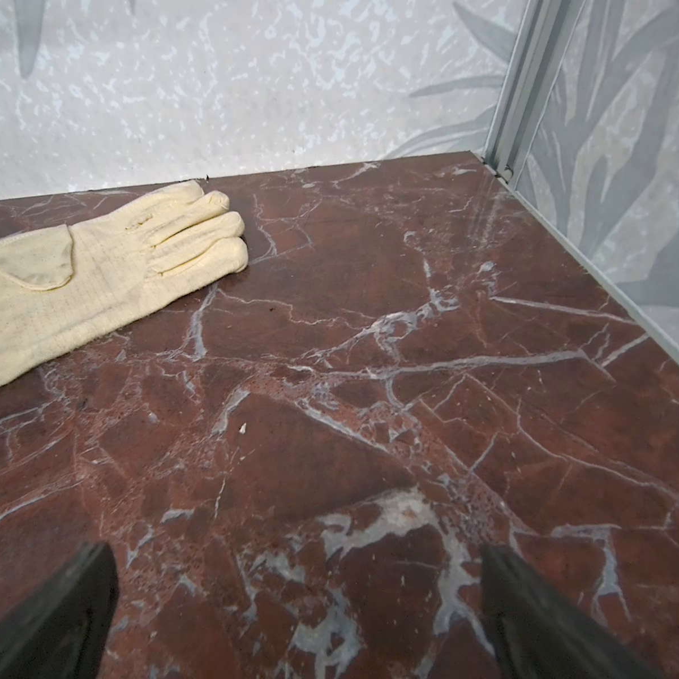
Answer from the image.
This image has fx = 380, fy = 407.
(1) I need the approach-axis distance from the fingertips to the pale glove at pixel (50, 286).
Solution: 20 centimeters.
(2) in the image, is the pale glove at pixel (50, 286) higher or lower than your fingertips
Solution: Higher.
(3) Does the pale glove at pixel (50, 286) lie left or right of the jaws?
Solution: Left.
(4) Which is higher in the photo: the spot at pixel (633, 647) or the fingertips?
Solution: The fingertips.
